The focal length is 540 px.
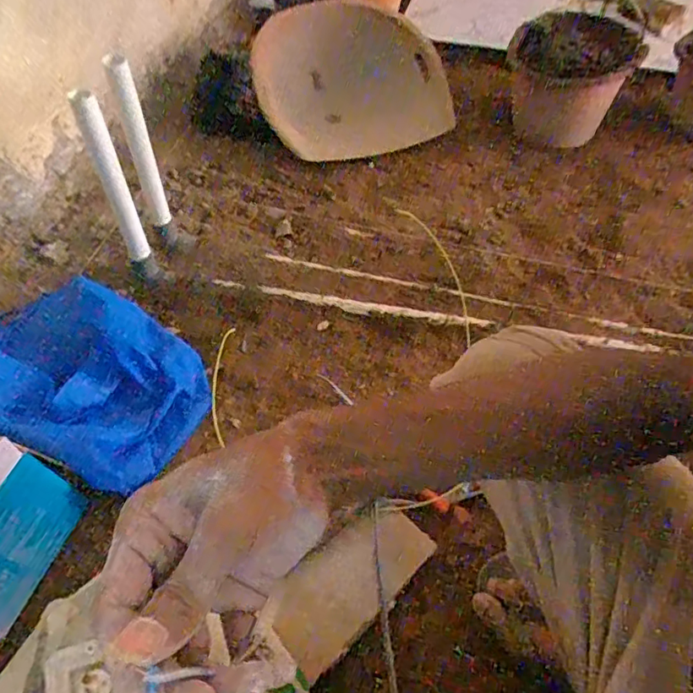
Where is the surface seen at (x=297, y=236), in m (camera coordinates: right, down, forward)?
(-0.092, -0.208, 1.027)

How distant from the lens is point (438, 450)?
0.672 meters

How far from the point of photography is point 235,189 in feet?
3.783

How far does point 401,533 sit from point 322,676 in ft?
0.590

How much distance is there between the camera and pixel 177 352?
2.645ft

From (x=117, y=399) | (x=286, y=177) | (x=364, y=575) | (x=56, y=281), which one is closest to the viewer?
(x=364, y=575)

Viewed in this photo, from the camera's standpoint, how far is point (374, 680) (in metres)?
0.623

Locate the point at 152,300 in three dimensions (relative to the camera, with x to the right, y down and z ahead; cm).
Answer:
(-32.8, -7.8, 92.3)

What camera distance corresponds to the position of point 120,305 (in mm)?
790

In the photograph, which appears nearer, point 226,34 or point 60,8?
point 60,8

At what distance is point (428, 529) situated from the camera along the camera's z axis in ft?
2.205

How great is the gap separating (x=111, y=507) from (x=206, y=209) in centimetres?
59.1

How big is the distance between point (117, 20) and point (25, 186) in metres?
0.404

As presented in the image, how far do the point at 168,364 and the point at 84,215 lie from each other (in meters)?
0.442

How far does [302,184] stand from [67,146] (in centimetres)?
43.4

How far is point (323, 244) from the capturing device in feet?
3.373

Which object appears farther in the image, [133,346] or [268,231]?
[268,231]

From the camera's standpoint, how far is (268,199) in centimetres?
114.1

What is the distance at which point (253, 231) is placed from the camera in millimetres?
1024

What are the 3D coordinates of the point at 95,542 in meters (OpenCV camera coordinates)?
(-0.303, 0.236, 0.658)

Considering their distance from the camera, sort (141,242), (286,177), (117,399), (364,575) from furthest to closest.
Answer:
(286,177) → (141,242) → (117,399) → (364,575)

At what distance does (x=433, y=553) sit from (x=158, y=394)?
16.92 inches

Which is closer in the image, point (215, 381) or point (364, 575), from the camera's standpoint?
point (364, 575)
